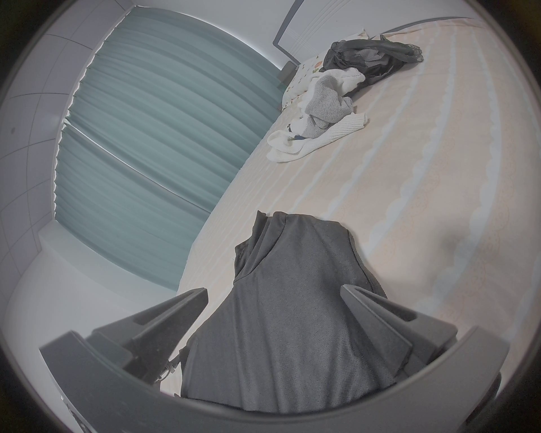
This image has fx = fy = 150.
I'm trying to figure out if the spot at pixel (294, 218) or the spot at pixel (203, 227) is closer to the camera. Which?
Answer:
The spot at pixel (294, 218).
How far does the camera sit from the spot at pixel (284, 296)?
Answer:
0.16 m.
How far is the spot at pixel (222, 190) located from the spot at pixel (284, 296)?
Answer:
1.53 m.
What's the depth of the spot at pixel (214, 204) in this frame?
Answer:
1.58 m.
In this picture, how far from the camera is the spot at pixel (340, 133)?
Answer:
0.24 m.
